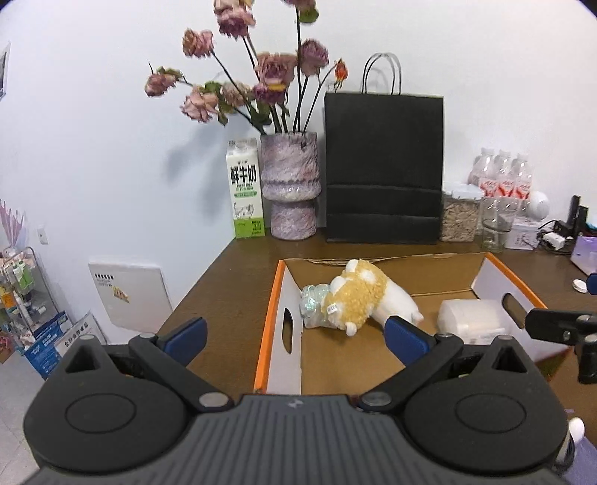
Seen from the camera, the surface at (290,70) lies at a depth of 0.427 m.
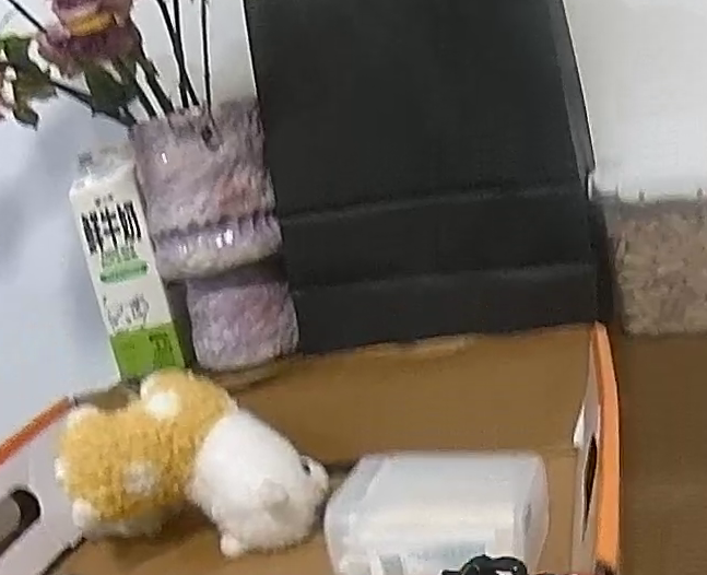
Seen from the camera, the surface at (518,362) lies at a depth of 0.427 m.
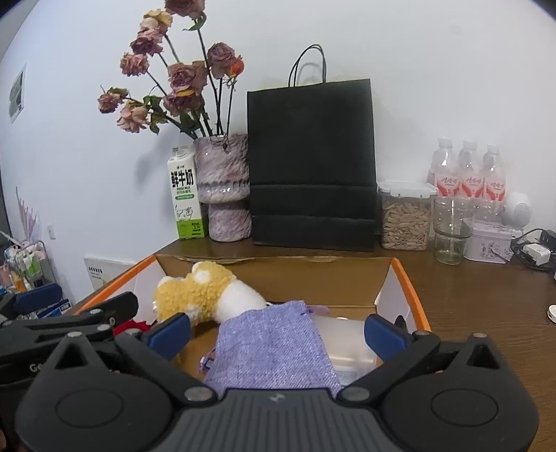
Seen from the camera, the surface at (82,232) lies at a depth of 1.019 m.
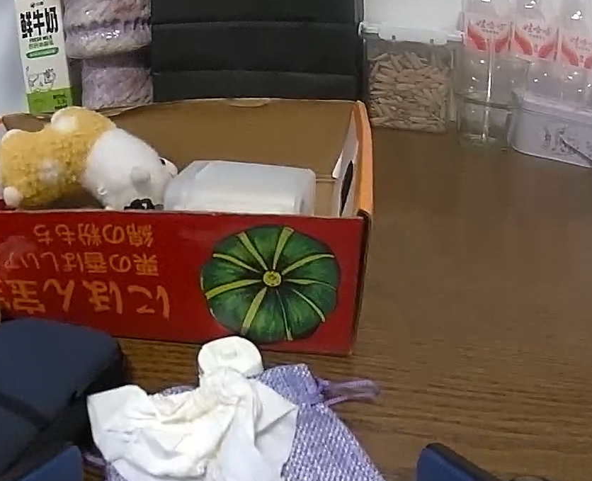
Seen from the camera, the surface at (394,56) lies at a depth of 0.581 m.
